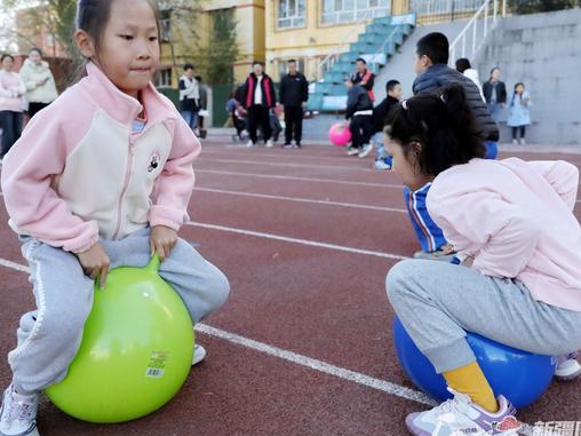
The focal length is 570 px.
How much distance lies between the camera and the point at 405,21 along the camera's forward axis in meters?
21.0

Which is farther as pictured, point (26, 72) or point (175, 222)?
point (26, 72)

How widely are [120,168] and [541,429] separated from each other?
6.11 ft

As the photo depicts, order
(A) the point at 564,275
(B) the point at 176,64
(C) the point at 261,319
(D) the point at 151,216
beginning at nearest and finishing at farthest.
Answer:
(A) the point at 564,275, (D) the point at 151,216, (C) the point at 261,319, (B) the point at 176,64

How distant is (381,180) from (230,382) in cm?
638

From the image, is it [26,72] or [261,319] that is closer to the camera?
[261,319]

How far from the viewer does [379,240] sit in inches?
195

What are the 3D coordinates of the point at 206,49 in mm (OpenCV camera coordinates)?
(-4438, -8874, 29774)

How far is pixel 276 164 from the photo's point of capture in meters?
10.9

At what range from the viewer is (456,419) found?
2.04 metres

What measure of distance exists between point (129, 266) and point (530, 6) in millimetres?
19777

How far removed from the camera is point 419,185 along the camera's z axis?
2.18m

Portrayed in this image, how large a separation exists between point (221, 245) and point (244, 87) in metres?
11.5

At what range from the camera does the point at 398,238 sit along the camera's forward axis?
5055 mm

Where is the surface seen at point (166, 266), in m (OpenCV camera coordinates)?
(-0.51, 0.20, 2.33)

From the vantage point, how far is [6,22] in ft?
121

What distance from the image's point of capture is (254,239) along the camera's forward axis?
5.01m

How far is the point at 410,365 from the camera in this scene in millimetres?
2272

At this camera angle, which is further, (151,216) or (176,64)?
(176,64)

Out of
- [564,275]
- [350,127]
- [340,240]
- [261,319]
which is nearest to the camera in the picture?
[564,275]

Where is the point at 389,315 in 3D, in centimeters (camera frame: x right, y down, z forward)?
(56, 55, 326)

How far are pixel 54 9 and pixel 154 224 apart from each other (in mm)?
34579

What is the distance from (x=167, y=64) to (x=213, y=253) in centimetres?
2907
